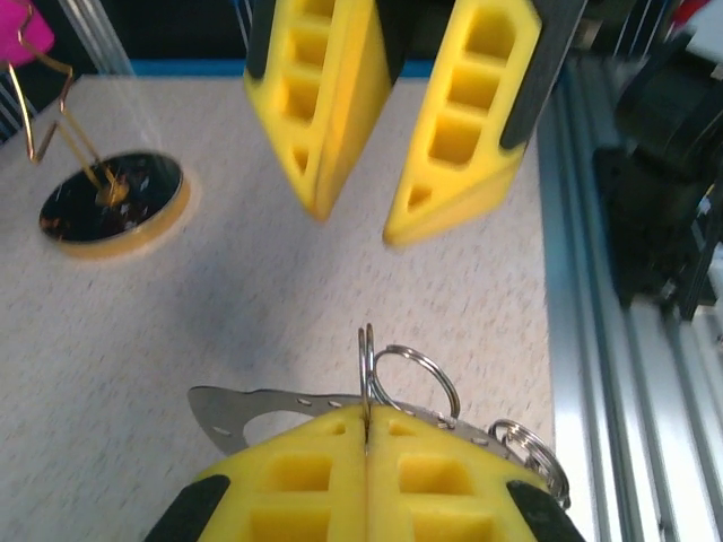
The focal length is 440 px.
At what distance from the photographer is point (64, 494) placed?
0.983 feet

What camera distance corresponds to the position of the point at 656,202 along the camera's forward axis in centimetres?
35.8

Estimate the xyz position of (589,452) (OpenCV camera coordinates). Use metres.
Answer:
(0.150, 0.120, 0.288)

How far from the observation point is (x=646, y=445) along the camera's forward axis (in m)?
0.28

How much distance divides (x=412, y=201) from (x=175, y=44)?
0.78 m

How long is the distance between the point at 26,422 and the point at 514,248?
16.73 inches

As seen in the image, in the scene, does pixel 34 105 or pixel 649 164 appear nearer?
pixel 649 164

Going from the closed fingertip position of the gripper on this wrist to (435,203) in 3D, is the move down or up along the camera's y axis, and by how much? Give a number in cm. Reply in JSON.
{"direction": "up", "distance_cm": 5.0}

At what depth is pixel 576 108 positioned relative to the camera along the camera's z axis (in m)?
0.53

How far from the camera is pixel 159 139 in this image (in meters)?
0.57

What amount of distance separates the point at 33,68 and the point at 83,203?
34.1 centimetres

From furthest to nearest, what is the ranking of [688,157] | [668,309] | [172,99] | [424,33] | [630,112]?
1. [172,99]
2. [668,309]
3. [630,112]
4. [688,157]
5. [424,33]

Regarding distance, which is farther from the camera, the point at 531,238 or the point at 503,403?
the point at 531,238

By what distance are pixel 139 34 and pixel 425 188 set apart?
818 millimetres

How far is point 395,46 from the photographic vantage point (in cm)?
13.8

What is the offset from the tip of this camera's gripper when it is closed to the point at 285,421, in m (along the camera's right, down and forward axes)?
(-0.056, 0.075, 0.225)

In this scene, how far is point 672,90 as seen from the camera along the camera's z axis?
0.973ft

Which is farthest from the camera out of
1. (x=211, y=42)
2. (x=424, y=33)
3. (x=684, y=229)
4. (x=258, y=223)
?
(x=211, y=42)

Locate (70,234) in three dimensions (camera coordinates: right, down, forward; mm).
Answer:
(-294, -36, 440)

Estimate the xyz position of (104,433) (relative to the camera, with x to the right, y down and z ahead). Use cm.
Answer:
(-19.2, 12.1, 32.5)

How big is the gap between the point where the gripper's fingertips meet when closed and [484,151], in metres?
0.07

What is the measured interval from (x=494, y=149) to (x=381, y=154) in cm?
42.3

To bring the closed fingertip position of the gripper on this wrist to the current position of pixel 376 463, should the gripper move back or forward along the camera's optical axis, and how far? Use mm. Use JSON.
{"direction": "back", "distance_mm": 25}

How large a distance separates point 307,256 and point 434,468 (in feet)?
1.16

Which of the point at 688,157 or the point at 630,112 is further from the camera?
the point at 630,112

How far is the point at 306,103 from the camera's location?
0.369 ft

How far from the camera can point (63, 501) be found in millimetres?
297
